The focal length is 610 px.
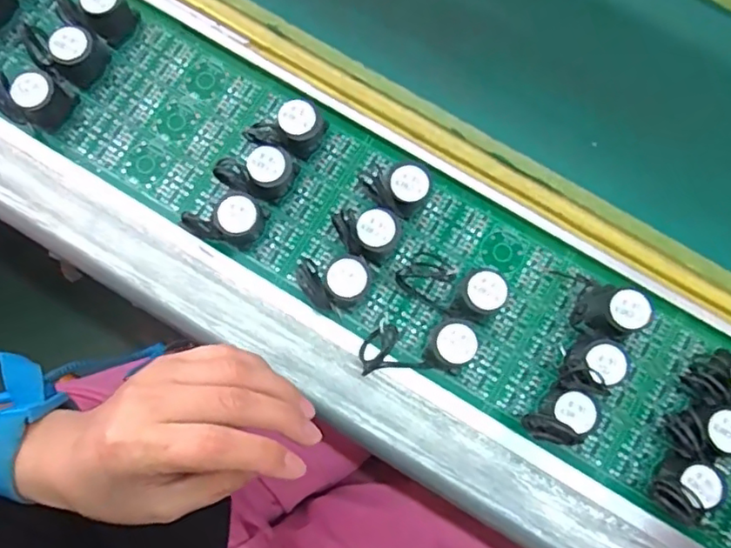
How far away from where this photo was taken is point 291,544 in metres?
0.466

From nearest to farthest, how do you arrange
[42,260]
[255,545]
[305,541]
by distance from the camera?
[255,545]
[305,541]
[42,260]

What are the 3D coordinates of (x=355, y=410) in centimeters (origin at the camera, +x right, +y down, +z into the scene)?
(-0.6, 7.2, 32.3)

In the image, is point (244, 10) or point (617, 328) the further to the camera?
point (244, 10)

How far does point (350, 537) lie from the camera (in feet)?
1.525

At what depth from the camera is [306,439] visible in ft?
0.950

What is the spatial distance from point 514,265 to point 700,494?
14.7 cm

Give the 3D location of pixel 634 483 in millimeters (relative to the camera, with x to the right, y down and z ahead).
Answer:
(144, 112, 334)

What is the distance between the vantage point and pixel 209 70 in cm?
36.7

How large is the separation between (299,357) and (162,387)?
0.077 m

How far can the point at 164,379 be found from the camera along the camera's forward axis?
280 mm

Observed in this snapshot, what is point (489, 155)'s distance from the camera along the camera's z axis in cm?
35.5

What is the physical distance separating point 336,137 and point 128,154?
4.83 inches

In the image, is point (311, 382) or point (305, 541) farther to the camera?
point (305, 541)

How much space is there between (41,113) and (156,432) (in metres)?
0.212

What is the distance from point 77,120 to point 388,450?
0.261 m

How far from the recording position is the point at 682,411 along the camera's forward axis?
34.2 centimetres

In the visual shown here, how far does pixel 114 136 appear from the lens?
356 millimetres

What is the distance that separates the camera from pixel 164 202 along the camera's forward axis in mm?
351

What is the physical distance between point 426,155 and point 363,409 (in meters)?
0.149

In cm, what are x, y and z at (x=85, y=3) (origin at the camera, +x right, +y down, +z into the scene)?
(-16.2, -15.7, 34.7)

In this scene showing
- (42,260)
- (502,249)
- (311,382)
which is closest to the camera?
(311,382)
